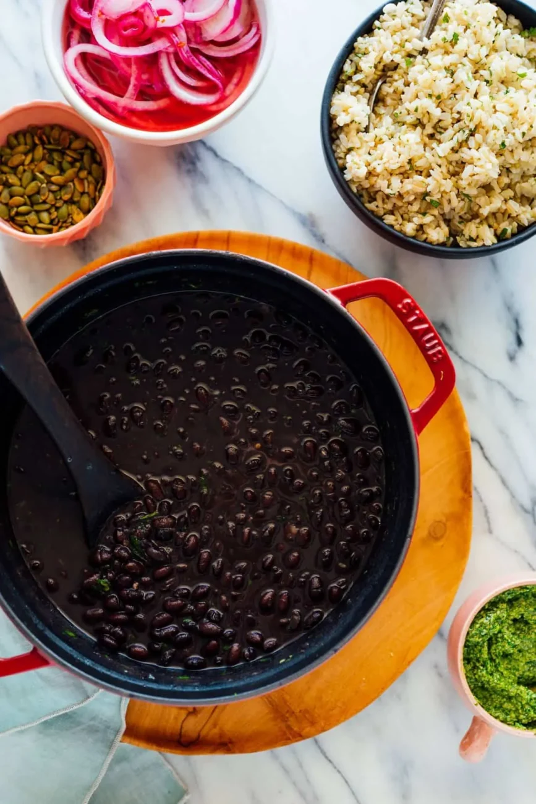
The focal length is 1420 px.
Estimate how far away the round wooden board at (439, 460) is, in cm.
86.8
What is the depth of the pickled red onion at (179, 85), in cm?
85.6
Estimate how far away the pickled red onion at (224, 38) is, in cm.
86.0
